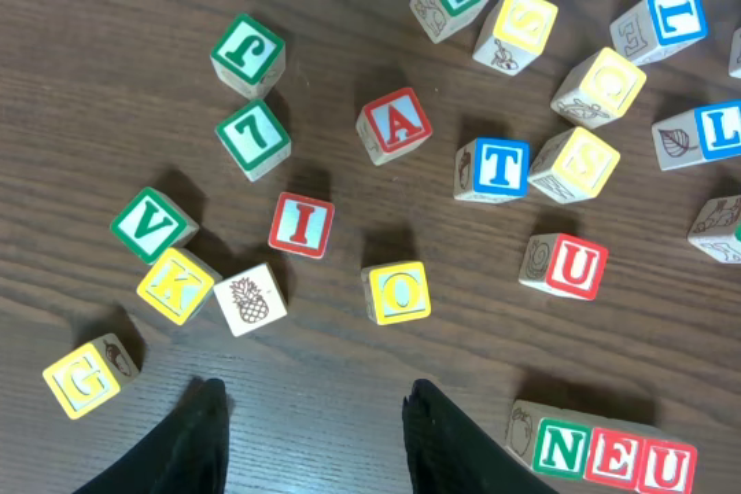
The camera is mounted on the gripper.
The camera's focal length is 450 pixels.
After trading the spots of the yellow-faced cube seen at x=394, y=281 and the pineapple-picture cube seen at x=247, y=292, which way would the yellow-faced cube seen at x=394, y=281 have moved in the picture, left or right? left
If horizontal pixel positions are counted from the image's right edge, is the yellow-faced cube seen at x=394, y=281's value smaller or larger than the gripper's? smaller
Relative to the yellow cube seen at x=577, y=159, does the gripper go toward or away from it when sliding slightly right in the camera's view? toward
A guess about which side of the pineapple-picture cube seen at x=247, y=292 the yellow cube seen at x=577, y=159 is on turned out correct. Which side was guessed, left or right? right
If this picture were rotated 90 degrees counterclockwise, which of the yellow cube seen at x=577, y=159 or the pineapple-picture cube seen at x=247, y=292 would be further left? the yellow cube
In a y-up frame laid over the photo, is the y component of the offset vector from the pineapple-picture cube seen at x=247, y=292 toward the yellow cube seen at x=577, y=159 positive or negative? positive
